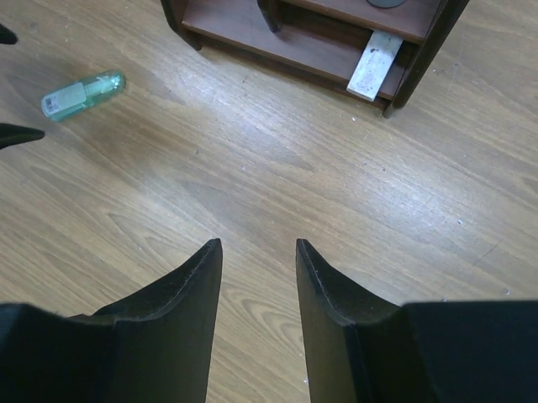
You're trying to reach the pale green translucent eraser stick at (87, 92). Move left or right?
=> Left, no doubt.
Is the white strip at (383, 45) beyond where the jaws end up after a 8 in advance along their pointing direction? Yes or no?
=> no
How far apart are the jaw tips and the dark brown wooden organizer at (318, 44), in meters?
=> 0.164 m from the fingertips.
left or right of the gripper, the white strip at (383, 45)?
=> From what I can see, right.
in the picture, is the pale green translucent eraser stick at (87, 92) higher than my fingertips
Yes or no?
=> Yes.
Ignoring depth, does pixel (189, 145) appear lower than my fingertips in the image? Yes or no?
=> No.
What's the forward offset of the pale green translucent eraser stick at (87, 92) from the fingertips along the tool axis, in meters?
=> Around 0.195 m forward.
